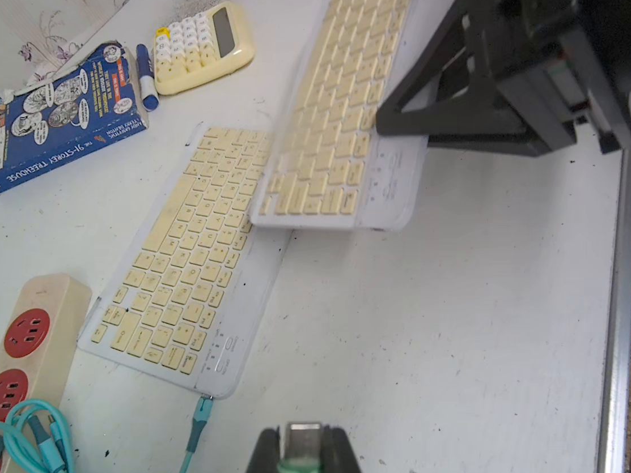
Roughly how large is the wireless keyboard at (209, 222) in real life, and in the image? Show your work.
True size ≈ 23.7 cm
Edge pixels: (153, 375), (244, 129)
Apparent size = sqrt((244 - 153)^2 + (375 - 129)^2) = 262 px
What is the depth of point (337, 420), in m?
0.25
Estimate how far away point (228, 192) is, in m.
0.37
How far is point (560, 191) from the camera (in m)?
0.30
